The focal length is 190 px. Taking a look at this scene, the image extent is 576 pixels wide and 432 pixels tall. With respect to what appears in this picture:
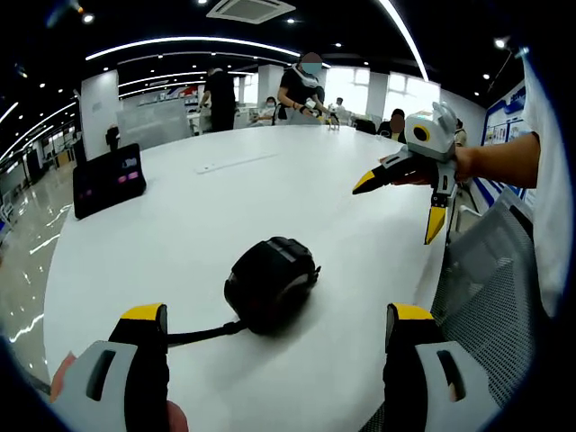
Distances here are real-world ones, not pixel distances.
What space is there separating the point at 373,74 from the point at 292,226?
6.18m

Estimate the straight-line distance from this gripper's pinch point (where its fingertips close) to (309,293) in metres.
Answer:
0.10

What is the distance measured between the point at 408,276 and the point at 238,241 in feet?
0.87

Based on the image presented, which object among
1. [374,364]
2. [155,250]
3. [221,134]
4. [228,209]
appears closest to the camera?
[374,364]

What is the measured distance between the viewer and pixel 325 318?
0.614 feet

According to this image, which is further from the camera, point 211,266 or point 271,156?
point 271,156

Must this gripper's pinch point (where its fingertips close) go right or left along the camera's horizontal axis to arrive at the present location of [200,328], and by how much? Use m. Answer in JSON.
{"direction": "left", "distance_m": 0.091}

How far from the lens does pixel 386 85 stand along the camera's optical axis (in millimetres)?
3860

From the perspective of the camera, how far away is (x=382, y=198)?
1.426ft

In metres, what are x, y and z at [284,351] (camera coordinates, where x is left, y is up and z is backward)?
(-0.002, -0.129, -0.154)

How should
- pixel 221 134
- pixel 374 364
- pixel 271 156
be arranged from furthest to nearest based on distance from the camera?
1. pixel 221 134
2. pixel 271 156
3. pixel 374 364

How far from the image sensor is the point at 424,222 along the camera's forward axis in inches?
14.04

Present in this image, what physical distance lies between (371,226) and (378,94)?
19.343 feet

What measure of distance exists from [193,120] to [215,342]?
333.7cm

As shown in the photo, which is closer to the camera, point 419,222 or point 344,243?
point 344,243

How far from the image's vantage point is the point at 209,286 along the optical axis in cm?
21.1

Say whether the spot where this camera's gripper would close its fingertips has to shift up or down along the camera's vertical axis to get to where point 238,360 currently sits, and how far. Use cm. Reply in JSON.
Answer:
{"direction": "down", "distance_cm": 7.6}

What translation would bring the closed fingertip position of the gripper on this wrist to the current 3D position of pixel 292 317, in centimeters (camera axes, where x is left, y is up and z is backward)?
(-0.7, -4.8, -7.2)

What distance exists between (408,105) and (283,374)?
6.02 m

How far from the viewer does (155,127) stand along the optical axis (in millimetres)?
835

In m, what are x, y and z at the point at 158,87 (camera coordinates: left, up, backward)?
(4.198, 4.443, -4.256)

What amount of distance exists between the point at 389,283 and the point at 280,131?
1063mm

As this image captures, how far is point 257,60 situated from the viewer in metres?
4.45

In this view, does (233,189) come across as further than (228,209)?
Yes

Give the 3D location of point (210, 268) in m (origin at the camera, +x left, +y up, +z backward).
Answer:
(0.097, -0.066, -0.235)

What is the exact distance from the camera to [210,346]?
0.15 meters

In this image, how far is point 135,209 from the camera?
1.095ft
